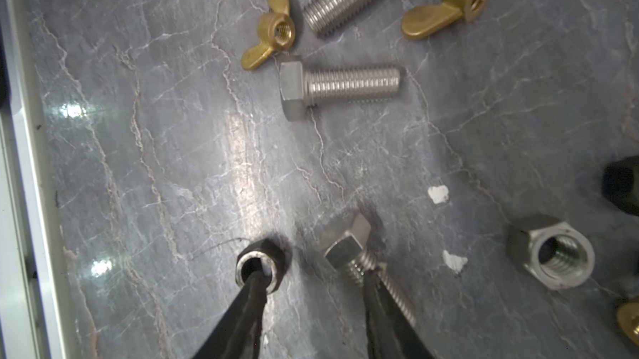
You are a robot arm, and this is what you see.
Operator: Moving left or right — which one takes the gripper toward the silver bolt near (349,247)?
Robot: Right
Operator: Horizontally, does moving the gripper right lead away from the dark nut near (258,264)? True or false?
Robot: True
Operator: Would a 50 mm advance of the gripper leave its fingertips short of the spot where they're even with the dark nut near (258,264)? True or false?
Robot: False
